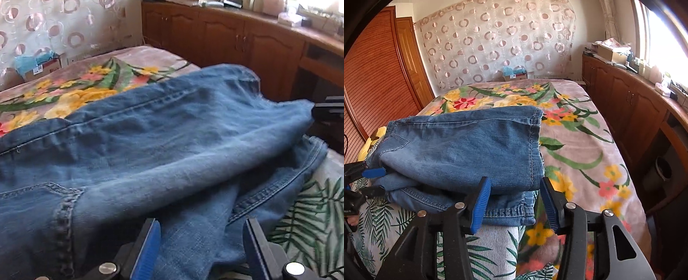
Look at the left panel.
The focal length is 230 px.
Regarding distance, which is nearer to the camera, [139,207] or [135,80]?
[139,207]

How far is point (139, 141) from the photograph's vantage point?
22.6 centimetres

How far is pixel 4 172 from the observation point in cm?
18.9

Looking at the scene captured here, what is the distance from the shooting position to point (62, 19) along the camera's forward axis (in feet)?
4.810

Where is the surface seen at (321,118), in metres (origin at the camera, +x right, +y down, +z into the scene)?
(0.152, -0.027, 0.201)

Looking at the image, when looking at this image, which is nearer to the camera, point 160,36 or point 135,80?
point 135,80

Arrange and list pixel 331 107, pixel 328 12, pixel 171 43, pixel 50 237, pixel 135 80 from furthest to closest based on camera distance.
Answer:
pixel 171 43 → pixel 328 12 → pixel 135 80 → pixel 331 107 → pixel 50 237

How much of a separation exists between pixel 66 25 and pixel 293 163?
187.0 centimetres

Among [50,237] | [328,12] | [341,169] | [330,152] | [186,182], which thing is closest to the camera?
[50,237]

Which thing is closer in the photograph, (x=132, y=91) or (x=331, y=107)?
(x=331, y=107)

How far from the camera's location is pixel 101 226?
0.108 meters

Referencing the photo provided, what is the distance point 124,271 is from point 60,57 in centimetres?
189.1

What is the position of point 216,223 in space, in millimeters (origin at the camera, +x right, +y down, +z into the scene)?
(26, 50, 130)

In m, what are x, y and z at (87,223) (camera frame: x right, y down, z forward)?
(-0.044, 0.041, 0.107)

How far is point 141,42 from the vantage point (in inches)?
79.18

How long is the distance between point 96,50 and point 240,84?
1.767 meters

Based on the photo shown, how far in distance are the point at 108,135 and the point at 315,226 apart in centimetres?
21.9

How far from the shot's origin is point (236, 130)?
0.742 feet

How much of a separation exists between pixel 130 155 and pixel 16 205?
11.6 cm

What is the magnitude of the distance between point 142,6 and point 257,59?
122.1 cm

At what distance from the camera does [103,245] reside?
0.110 m

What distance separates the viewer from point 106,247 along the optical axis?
0.111 metres

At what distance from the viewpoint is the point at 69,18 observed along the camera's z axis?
4.896ft
